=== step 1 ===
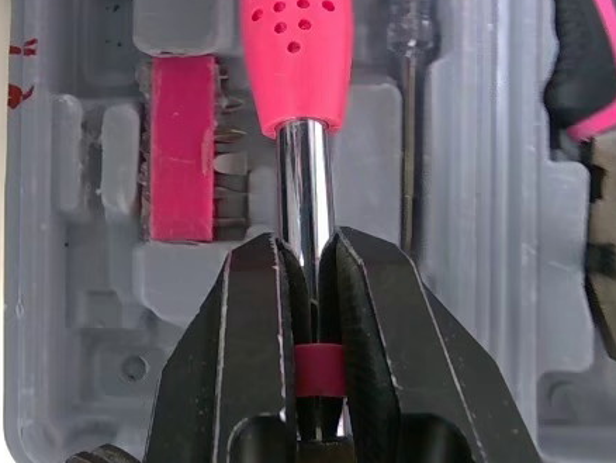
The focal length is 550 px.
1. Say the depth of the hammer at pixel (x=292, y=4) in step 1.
Around 4.0 inches.
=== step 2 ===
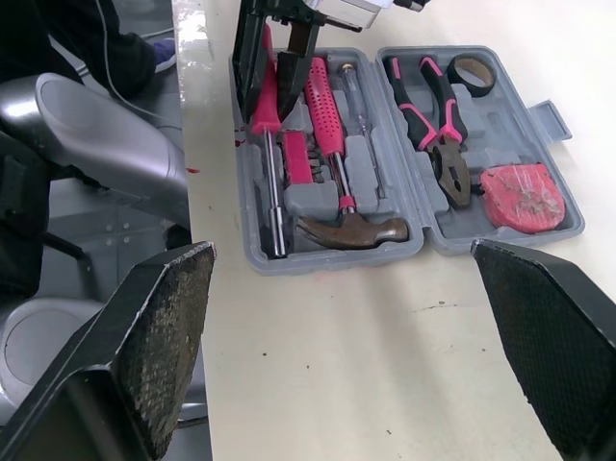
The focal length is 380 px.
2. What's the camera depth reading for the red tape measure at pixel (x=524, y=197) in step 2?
Around 10.8 inches.
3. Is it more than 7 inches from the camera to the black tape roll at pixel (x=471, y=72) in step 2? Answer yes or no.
Yes.
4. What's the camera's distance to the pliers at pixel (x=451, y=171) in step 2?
Around 11.0 inches.
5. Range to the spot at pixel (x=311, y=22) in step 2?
Around 9.2 inches.
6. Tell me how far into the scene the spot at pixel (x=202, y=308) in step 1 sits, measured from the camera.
Around 2.9 inches.
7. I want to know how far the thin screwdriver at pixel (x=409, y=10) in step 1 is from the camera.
Around 5.2 inches.
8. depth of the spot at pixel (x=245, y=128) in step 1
Around 5.3 inches.
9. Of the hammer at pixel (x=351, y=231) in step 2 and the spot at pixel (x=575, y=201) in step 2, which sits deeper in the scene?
The spot at pixel (x=575, y=201) in step 2.
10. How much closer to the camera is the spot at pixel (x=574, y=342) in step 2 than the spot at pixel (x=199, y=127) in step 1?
2.6 inches.
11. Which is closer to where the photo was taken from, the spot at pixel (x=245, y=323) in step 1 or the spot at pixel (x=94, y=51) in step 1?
The spot at pixel (x=245, y=323) in step 1.
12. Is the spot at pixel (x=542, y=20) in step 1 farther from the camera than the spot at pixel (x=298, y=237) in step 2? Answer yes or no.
No.
